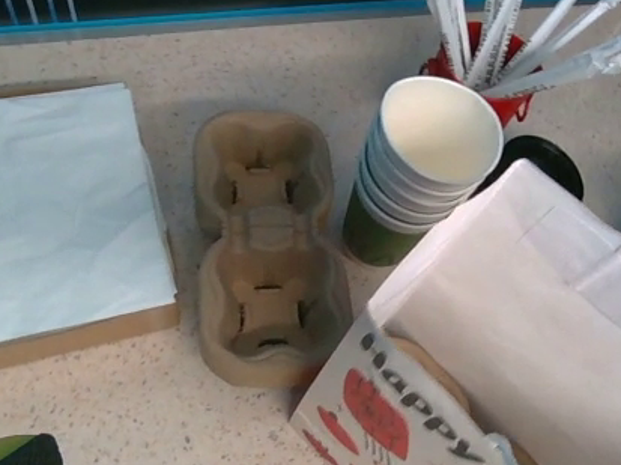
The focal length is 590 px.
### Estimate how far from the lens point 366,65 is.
around 64.8 cm

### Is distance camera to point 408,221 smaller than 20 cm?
no

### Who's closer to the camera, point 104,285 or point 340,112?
point 104,285

